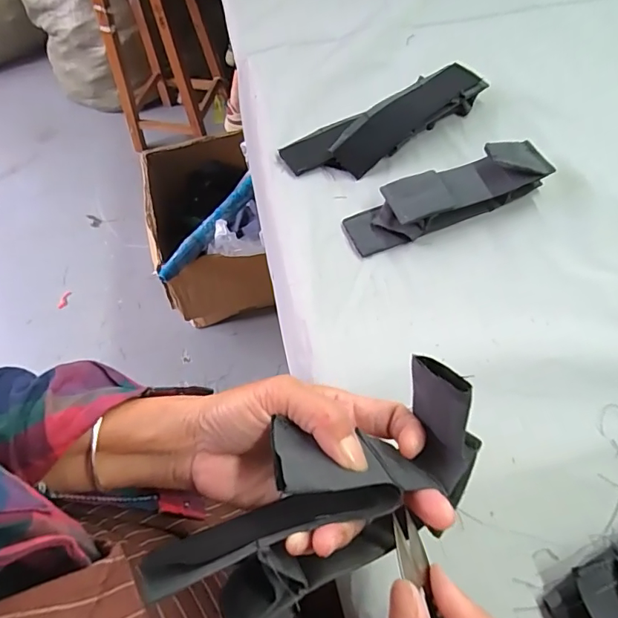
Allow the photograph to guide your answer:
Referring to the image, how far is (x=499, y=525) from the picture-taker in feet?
0.988

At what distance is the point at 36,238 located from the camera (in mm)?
1433

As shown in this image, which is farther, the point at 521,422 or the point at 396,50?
the point at 396,50

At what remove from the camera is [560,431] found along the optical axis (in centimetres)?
33.2

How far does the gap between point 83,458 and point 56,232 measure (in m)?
1.364

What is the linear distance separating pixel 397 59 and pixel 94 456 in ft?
1.784

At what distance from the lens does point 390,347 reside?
1.191 ft

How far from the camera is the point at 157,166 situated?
1247 mm

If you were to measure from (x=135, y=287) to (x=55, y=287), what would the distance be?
24.5cm

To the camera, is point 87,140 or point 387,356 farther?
point 87,140

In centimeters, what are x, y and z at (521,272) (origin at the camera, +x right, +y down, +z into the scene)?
(17.9, -3.1, 39.8)

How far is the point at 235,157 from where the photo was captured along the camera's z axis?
1.268 metres

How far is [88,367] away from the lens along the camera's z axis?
31.8 centimetres

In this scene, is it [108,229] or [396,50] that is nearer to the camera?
[396,50]

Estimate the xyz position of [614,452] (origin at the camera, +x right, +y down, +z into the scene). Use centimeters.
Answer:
(20.6, 9.6, 32.4)

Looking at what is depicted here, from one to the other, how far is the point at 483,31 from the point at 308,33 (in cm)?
22.6

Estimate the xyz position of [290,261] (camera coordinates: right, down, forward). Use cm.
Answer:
(-1.7, -4.3, 42.7)

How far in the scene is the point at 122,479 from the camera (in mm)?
272

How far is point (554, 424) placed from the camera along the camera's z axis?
1.099 feet

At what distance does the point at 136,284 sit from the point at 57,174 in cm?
55.5

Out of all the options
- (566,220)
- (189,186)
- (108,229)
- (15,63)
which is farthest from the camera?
(15,63)

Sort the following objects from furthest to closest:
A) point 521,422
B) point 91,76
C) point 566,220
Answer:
point 91,76
point 566,220
point 521,422

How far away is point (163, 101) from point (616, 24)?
1.495 meters
